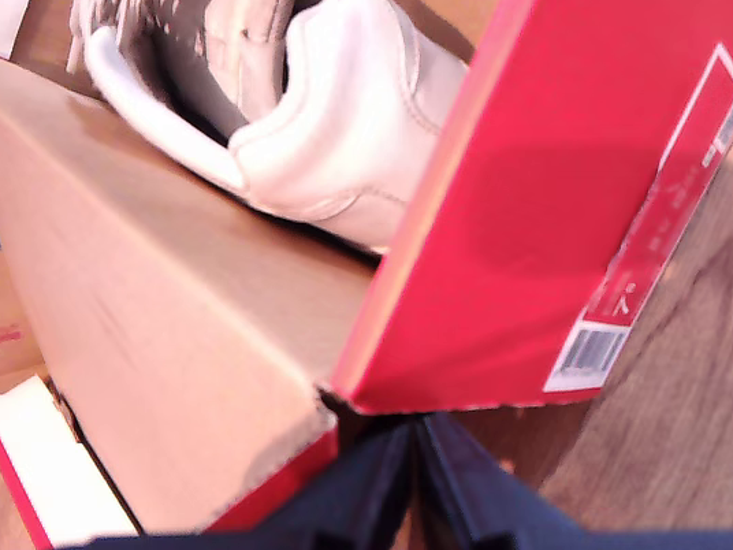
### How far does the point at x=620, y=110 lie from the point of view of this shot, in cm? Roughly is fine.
11cm

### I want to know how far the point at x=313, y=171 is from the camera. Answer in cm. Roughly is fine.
15cm

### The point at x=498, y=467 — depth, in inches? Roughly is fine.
4in

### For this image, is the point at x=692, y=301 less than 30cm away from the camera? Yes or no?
Yes

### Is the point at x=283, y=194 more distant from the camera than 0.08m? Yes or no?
Yes

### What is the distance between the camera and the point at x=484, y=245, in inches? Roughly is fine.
4in

